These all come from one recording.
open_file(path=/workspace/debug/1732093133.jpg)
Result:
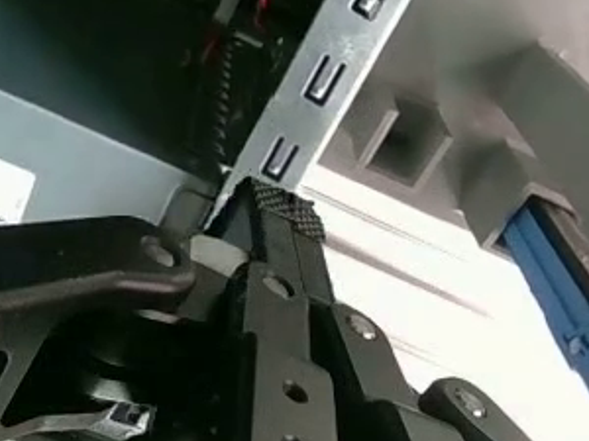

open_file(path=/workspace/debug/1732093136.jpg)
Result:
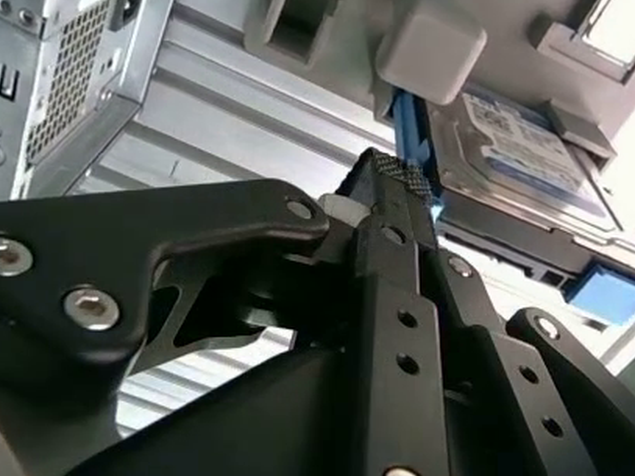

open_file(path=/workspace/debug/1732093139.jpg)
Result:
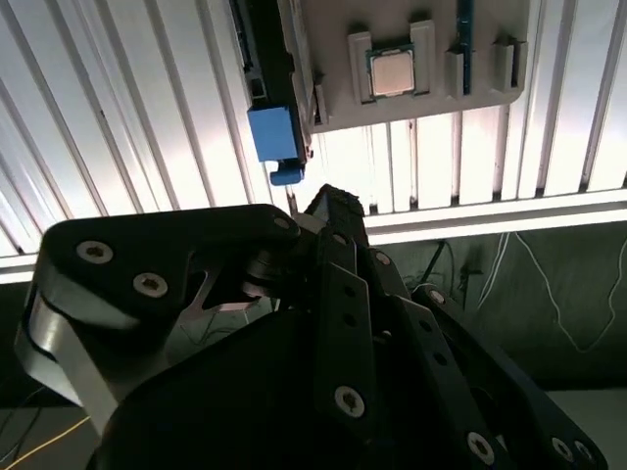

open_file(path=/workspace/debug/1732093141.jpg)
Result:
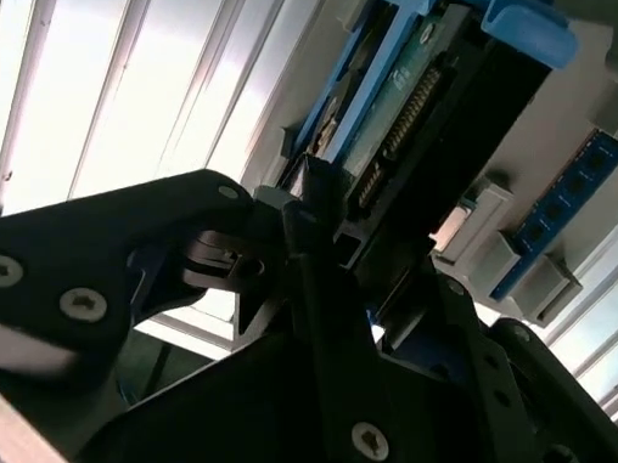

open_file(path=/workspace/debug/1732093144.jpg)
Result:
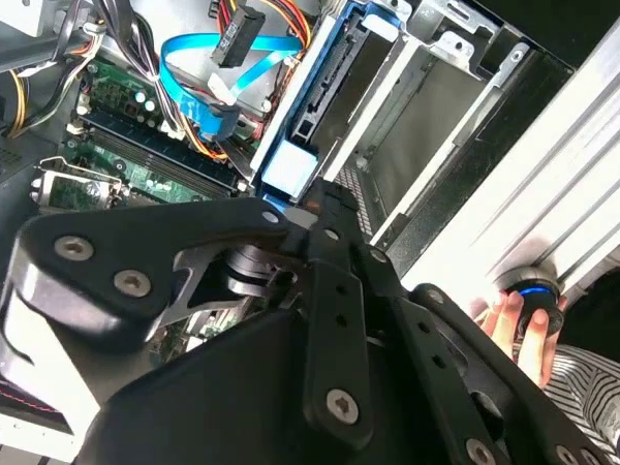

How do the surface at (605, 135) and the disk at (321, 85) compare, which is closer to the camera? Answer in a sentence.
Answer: The disk at (321, 85) is the nearer one.
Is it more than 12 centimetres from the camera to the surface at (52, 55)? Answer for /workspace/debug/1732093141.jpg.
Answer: Yes.
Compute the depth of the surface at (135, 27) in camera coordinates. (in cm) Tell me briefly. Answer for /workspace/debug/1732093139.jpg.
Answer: Around 31.5 centimetres.
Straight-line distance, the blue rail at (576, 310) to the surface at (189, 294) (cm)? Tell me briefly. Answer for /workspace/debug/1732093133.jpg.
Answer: Roughly 21.0 centimetres in a straight line.
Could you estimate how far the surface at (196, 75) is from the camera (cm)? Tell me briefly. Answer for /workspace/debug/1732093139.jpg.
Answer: Close to 33.3 centimetres.
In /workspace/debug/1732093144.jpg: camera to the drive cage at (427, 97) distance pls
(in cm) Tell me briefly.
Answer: 31.0 centimetres from the camera.
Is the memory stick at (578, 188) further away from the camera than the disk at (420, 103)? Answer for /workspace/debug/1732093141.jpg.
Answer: Yes.
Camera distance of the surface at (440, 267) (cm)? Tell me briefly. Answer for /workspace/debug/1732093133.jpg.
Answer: Looks like 41.3 centimetres.
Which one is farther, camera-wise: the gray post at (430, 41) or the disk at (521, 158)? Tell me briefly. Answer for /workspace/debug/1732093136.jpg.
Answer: Probably the disk.
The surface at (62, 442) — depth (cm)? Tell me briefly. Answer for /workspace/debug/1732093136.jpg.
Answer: Around 6.9 centimetres.
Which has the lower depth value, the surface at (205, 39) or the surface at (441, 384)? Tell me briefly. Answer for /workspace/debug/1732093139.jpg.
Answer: The surface at (441, 384), it seems.
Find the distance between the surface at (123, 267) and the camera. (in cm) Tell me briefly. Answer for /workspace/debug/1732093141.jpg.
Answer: Roughly 7.9 centimetres.
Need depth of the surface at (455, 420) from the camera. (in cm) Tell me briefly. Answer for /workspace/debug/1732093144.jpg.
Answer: Roughly 7.2 centimetres.
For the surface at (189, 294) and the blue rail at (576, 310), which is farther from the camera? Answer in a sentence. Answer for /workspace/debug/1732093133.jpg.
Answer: That's the blue rail at (576, 310).
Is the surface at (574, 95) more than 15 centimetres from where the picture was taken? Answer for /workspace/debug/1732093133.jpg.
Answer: Yes.
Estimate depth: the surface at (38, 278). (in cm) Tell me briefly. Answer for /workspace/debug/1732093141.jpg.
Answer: About 7.0 centimetres from the camera.
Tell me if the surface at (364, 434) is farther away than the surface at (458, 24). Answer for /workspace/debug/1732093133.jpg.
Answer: No.
